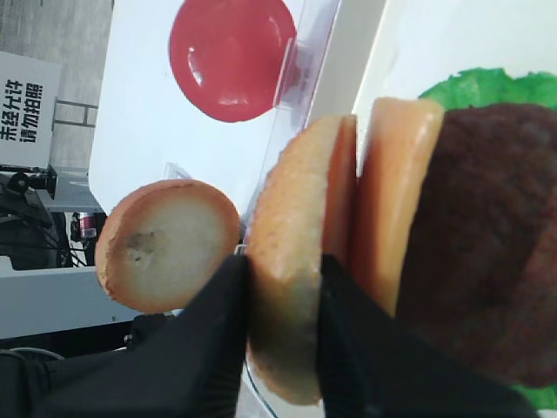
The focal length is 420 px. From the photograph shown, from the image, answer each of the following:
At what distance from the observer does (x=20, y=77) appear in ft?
8.462

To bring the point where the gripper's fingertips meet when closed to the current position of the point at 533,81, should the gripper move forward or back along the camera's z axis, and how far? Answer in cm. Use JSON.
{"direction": "forward", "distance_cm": 2.2}

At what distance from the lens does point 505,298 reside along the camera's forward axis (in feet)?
0.398

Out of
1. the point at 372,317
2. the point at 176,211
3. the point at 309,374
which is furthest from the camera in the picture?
the point at 176,211

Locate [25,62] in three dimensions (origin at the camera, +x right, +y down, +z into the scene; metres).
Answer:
(-1.530, -0.800, 2.568)

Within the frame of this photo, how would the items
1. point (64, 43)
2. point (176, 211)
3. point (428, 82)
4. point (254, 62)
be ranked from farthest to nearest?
point (64, 43) → point (176, 211) → point (254, 62) → point (428, 82)

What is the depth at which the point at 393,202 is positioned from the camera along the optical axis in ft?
0.354

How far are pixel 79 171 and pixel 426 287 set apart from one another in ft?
3.828

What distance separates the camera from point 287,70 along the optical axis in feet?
0.817

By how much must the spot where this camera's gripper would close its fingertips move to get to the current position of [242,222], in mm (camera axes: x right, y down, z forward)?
(-29, -5, 198)

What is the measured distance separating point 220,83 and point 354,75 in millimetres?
75

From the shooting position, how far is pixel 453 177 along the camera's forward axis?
0.130m

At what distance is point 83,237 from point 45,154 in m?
1.037

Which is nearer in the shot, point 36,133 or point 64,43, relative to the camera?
point 36,133

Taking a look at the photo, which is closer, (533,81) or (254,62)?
(533,81)

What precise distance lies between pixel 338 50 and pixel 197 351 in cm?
19.0

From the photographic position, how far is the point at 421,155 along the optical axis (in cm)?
10.3

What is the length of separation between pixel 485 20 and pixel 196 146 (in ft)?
0.885

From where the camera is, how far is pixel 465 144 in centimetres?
13.1

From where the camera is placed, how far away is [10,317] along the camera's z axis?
80.9 centimetres

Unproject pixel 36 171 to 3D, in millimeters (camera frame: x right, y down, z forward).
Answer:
(-658, -64, 1156)

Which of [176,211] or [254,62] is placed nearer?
[254,62]

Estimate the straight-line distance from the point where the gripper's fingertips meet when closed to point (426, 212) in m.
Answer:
0.051

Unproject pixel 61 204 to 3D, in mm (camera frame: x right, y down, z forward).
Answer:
(-594, 23, 1157)

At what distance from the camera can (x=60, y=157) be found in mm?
5395

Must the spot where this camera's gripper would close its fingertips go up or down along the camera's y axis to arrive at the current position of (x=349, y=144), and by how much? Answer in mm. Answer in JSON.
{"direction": "up", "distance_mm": 40}

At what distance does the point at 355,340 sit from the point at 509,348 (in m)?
0.073
